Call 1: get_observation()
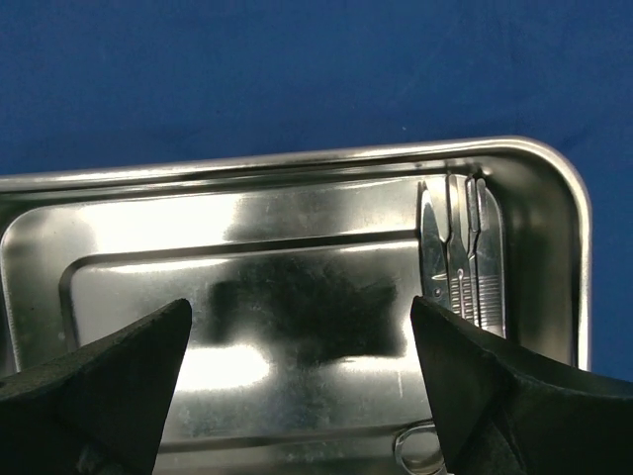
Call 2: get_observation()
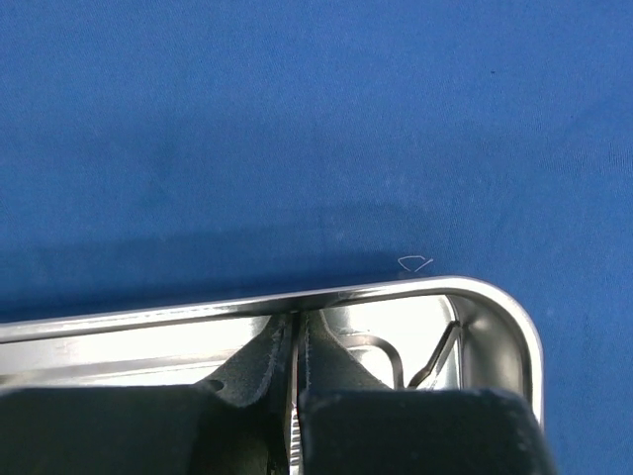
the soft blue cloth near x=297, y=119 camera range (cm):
14.1
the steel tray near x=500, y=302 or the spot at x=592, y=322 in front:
steel tray near x=500, y=302
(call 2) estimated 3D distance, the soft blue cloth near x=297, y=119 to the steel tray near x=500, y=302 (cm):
9.2
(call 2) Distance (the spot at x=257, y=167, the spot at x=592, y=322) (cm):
14.9
